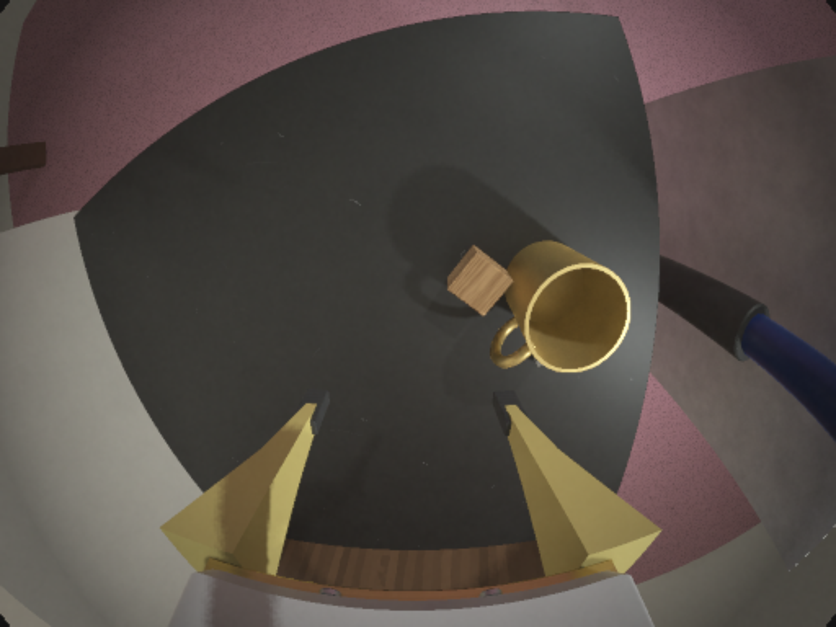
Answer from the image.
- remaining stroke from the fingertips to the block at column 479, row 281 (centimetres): 13
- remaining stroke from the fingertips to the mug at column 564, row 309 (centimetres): 16
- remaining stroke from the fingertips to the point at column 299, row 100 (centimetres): 18
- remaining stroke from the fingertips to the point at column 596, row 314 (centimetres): 11
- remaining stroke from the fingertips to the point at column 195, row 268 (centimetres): 21
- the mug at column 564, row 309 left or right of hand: right
